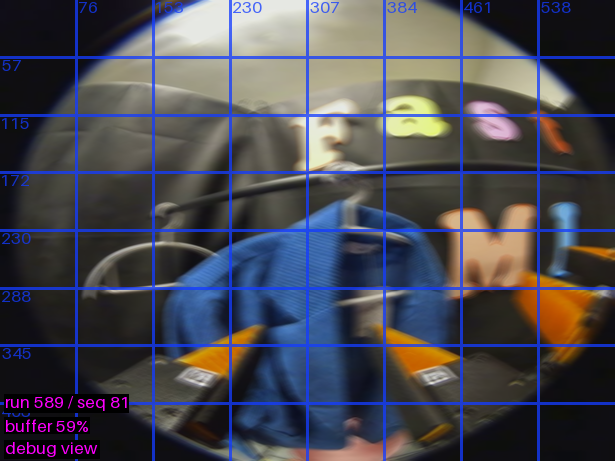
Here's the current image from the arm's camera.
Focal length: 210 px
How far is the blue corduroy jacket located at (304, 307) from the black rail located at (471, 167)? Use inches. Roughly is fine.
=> 10in
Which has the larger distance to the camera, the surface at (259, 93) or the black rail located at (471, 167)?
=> the surface at (259, 93)
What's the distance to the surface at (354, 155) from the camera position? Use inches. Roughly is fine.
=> 25in
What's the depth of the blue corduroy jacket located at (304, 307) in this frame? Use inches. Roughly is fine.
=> 7in
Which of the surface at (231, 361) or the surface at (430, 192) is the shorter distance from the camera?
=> the surface at (231, 361)
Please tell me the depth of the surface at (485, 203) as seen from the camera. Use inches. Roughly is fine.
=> 17in
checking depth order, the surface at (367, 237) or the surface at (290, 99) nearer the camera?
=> the surface at (367, 237)
